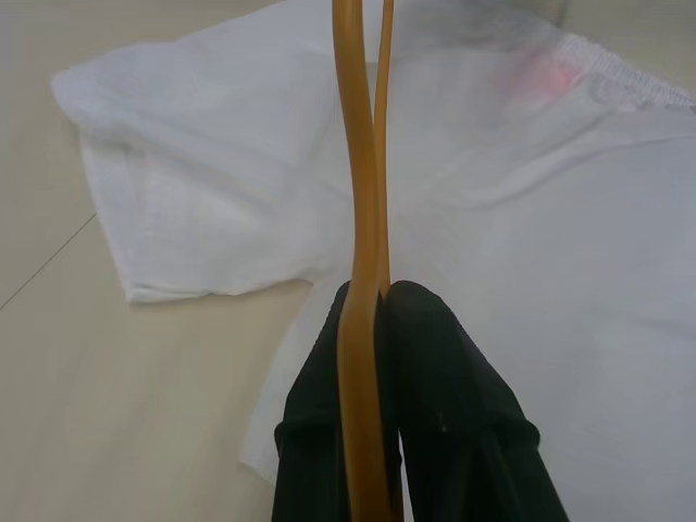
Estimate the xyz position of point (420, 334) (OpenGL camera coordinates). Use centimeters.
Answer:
(1.2, -1.1, -6.9)

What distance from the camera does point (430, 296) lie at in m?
0.08

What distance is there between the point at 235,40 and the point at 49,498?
1.135ft

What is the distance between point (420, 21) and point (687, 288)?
27.6cm

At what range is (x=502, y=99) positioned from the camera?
0.992 feet

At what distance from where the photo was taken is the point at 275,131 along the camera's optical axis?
30.8 centimetres

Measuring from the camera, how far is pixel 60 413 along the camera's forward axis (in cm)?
21.5

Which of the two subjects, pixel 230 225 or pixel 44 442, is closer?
pixel 44 442

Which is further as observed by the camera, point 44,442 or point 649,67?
point 649,67

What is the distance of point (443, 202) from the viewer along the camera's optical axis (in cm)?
26.7

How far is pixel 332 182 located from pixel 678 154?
0.723 feet

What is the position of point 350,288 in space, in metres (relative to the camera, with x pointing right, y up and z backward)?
(0.001, -0.004, -0.074)

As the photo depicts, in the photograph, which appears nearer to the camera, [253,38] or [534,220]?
[534,220]

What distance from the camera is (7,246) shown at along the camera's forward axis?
0.884 feet

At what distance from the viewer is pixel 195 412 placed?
216 millimetres

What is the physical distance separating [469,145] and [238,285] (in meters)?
0.18

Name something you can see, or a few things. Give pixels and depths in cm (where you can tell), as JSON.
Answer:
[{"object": "white shorts", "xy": [272, 163], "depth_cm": 29.3}, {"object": "pale counter", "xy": [98, 381]}, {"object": "wire hanger", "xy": [362, 207]}]

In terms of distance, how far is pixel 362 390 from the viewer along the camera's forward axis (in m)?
0.06
